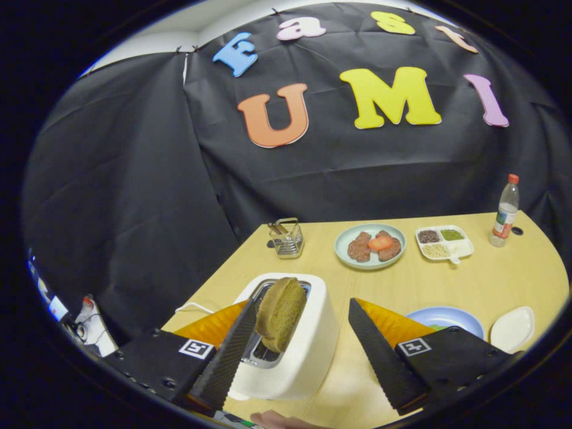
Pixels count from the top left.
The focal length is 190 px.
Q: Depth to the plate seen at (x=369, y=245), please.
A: 0.480 m
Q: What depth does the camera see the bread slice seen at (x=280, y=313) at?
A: 0.159 m
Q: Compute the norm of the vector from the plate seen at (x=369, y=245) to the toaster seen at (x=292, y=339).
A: 0.398 m
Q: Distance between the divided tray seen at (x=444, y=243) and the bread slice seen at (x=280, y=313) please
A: 0.486 m
